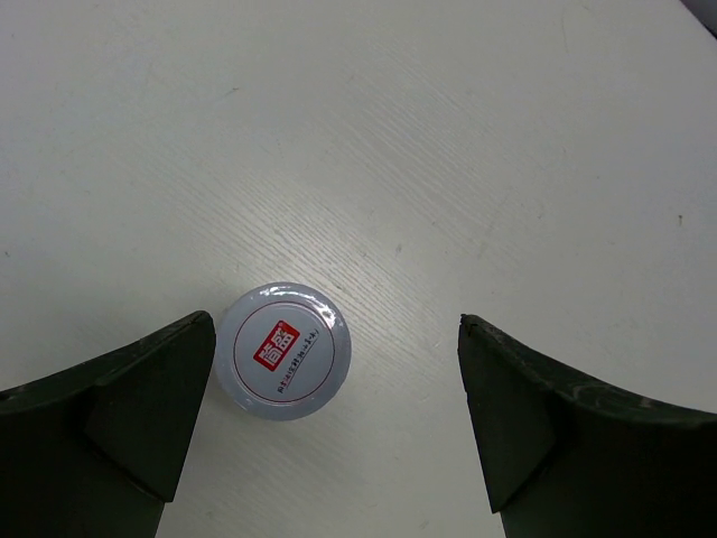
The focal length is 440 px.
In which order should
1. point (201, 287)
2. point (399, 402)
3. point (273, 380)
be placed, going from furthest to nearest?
point (399, 402)
point (201, 287)
point (273, 380)

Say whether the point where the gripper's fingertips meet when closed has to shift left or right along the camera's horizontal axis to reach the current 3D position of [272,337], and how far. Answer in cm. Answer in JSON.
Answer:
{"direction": "left", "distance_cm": 2.8}

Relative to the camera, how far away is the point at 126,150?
10.67 inches

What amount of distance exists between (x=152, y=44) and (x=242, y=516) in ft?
0.997

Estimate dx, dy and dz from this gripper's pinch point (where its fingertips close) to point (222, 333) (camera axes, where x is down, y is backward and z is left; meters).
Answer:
(0.009, -0.037, 0.049)

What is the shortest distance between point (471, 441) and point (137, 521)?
259mm

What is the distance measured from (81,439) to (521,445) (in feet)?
0.282

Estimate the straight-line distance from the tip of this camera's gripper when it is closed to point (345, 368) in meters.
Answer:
0.057

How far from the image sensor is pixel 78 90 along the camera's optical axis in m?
0.267

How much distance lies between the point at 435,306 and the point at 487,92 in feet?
0.561

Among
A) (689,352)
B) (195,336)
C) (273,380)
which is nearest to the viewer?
(195,336)

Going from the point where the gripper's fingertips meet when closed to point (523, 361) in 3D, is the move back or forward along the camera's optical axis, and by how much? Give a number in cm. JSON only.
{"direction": "back", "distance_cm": 5.1}

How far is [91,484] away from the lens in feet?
0.270

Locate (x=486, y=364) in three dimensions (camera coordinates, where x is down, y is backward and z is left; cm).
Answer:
(2.4, -11.5, -3.6)

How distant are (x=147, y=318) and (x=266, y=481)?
0.125 m

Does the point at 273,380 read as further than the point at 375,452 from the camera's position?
No

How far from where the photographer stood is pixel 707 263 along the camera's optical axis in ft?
1.238

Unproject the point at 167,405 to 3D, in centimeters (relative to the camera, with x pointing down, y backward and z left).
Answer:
(3.4, -11.4, 4.8)

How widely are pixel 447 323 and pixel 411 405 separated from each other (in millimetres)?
62

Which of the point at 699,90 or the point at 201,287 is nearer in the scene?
the point at 201,287

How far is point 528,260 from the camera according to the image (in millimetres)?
334

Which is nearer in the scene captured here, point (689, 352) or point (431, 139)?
point (431, 139)

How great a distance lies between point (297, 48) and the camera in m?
0.303

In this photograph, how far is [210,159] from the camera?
11.13 inches

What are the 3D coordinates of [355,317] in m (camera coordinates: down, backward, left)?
(0.030, -0.298, -0.004)

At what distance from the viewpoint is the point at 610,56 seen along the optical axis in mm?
369

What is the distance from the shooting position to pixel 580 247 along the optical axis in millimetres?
347
